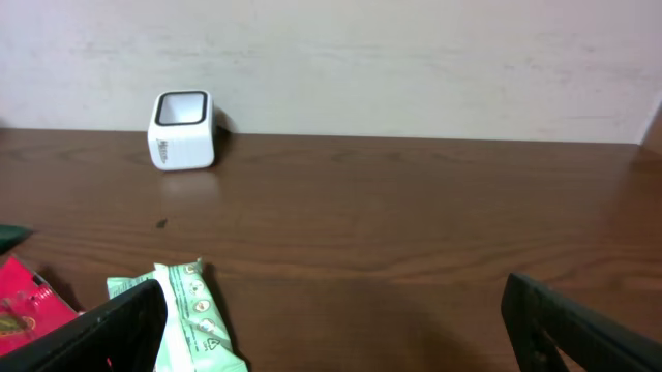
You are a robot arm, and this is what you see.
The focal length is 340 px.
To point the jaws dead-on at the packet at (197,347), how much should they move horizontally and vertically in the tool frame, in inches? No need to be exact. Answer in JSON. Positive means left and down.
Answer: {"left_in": 4, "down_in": 5}
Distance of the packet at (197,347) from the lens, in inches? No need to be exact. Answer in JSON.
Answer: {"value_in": 9}
